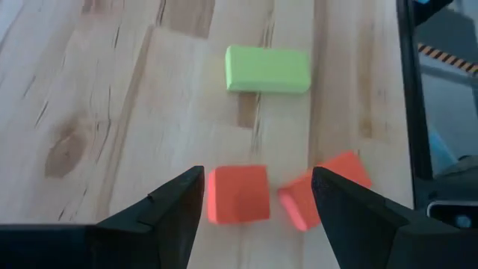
Query: fingertips to the orange-red block at pixel column 296, row 196, full move in tool frame pls
Give it in cm. Format: JSON Count right and up and forward as positive.
Result: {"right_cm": 2.4, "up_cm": -2.9, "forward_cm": 3.0}
